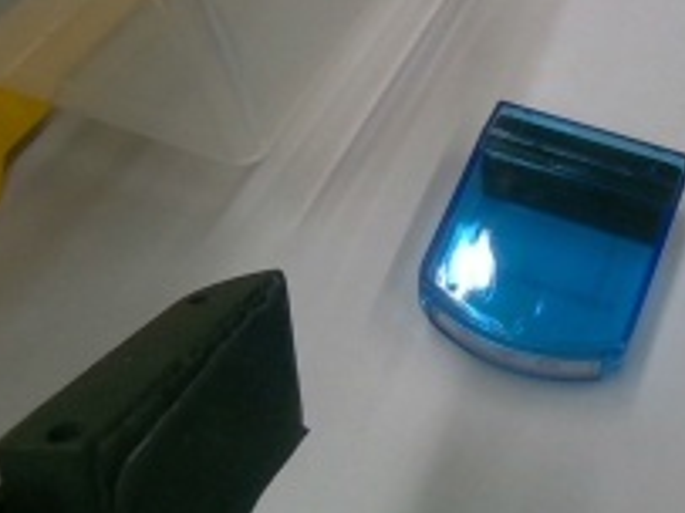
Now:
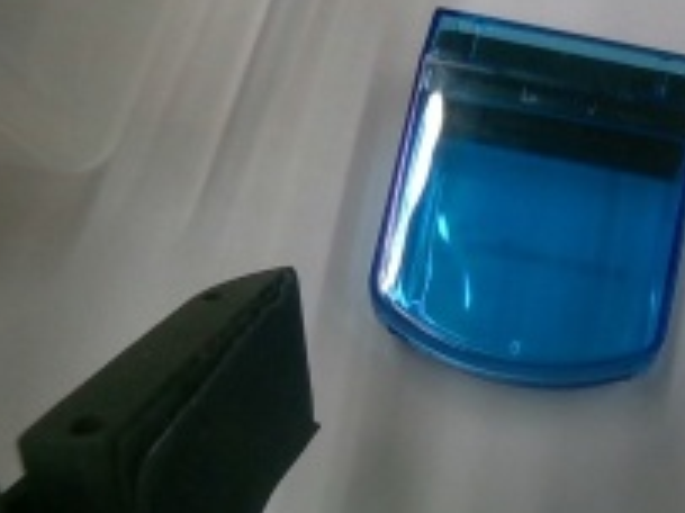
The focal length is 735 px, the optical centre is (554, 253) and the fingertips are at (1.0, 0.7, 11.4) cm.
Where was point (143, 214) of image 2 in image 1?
[263, 219]
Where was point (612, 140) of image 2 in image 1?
[611, 201]
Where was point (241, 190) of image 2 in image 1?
[335, 214]
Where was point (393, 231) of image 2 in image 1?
[441, 244]
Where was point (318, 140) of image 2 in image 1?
[397, 188]
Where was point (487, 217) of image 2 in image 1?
[512, 247]
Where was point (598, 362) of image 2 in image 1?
[583, 346]
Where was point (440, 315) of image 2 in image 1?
[468, 304]
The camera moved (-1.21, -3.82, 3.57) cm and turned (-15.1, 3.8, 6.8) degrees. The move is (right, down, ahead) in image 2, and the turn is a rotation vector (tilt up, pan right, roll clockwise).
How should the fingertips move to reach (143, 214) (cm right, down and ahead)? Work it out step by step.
Match in image 1: (263, 219)
Lens distortion: small
With the camera's turn undone = (263, 219) rotated by (15.1, -3.8, -6.8) degrees = (177, 55)
Shift in y = 55 - 214 = -159 px
Pixels from centre = 55 - 253 = -198 px
Depth = (focal length * move down - pixels from centre * move ahead) / shift = (735 * (-3.82) - (-198) * 3.57) / (-159) = (-2807.7 - (-706.86)) / (-159) = -2100.84 / (-159) = 13.2 cm
Right of the camera = (x - centre x) * depth / focal length = (143 - 554) * 13.2 / 735 = -7.4 cm
Down from the camera = (y - centre y) * depth / focal length = (214 - 253) * 13.2 / 735 = -0.7 cm
From the fingertips = (right, down, depth) - fingertips = (-7.4, -0.7, 13.2) - (1.0, 0.7, 11.4) = (-8.4, -1.4, 1.8) cm
Between the fingers? no
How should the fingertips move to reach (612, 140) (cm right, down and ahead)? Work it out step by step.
Match in image 1: (611, 201)
Lens distortion: small
With the camera's turn undone = (611, 201) rotated by (15.1, -3.8, -6.8) degrees = (545, -5)
Shift in y = -5 - 140 = -145 px
Pixels from centre = -5 - 253 = -258 px
Depth = (focal length * move down - pixels from centre * move ahead) / shift = (735 * (-3.82) - (-258) * 3.57) / (-145) = (-2807.7 - (-921.06)) / (-145) = -1886.64 / (-145) = 13.0 cm
Right of the camera = (x - centre x) * depth / focal length = (612 - 554) * 13.0 / 735 = 1.0 cm
Down from the camera = (y - centre y) * depth / focal length = (140 - 253) * 13.0 / 735 = -2.0 cm
From the fingertips = (right, down, depth) - fingertips = (1.0, -2.0, 13.0) - (1.0, 0.7, 11.4) = (0.0, -2.7, 1.6) cm
Between the fingers? no
